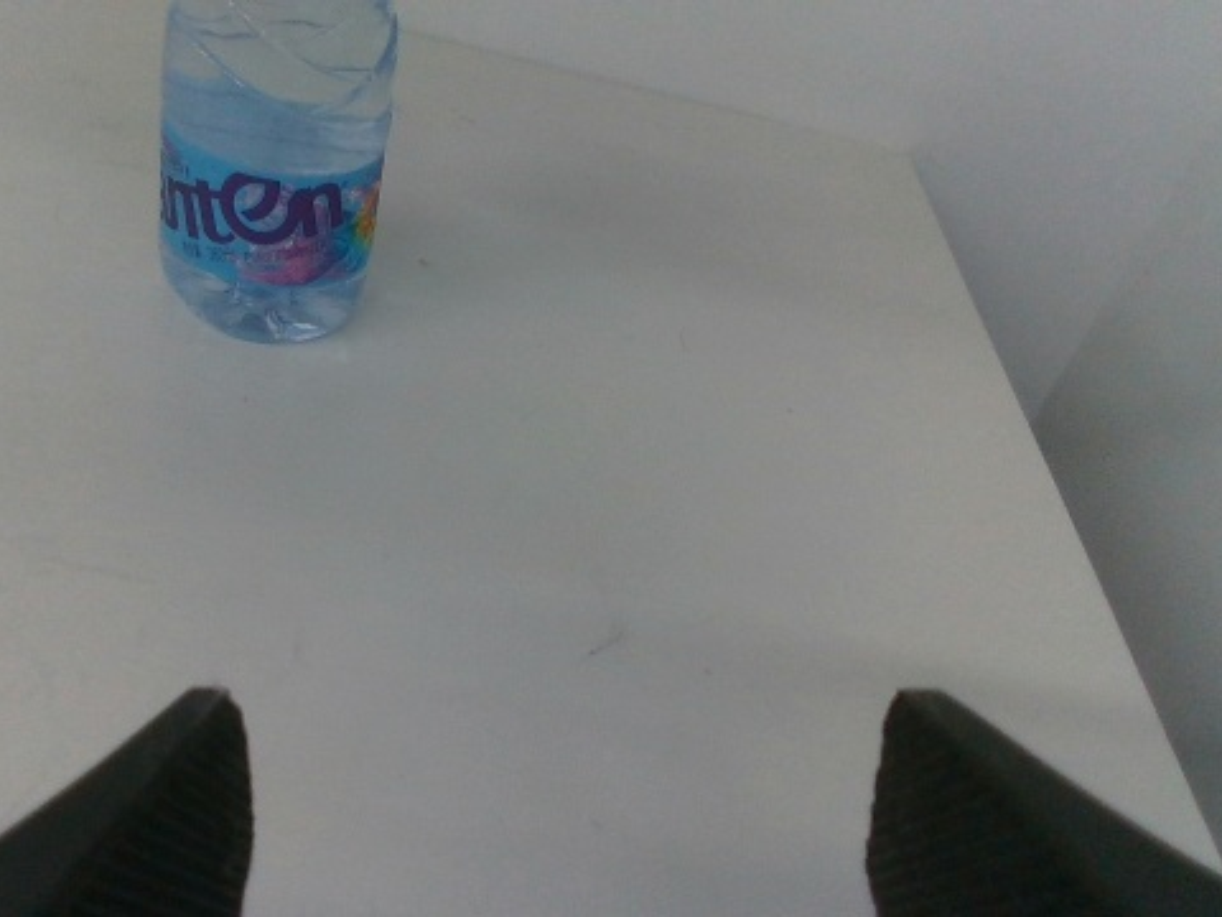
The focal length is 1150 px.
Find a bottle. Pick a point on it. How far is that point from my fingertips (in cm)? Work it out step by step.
Where the fingertips would meet: pixel (573, 763), depth ≈ 11.9 cm
Bottle: pixel (296, 126), depth ≈ 32.8 cm
Forward = object depth - fingertip depth = 32.8 - 11.9 = 20.9 cm
Right of the fingertips ≈ -6.7 cm
Down from the fingertips ≈ -12.5 cm
Distance = √(forward² + right² + down²) = √(20.9² + (-6.7)² + (-12.5)²) = 25.3 cm
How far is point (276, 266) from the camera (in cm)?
35.3
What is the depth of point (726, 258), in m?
0.480
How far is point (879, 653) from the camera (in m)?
0.328
